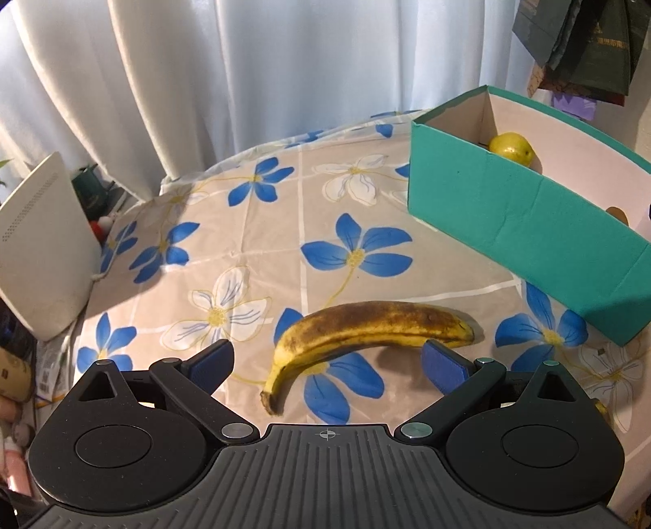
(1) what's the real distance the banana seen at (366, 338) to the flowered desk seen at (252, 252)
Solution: About 16.7 centimeters.
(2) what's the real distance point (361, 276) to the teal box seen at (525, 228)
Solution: About 15.8 centimeters.
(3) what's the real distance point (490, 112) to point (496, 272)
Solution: About 25.2 centimeters.
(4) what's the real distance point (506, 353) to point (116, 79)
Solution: About 61.2 centimeters.
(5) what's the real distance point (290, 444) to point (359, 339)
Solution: About 16.8 centimeters.
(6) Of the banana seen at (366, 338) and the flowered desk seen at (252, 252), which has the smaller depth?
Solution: Going with the banana.
